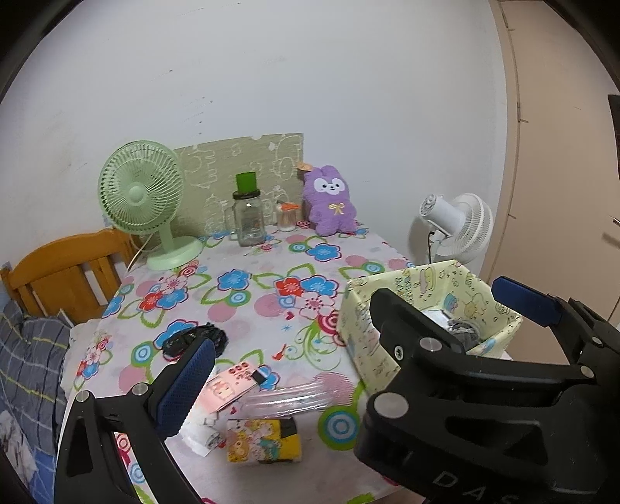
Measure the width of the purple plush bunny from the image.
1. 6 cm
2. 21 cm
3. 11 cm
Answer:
3. 11 cm
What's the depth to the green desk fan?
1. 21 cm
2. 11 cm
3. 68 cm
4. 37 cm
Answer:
4. 37 cm
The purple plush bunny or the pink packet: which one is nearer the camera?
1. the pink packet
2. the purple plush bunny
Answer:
1. the pink packet
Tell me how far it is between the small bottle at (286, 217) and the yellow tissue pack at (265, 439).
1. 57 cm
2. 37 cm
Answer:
1. 57 cm
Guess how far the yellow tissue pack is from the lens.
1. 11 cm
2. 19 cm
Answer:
2. 19 cm
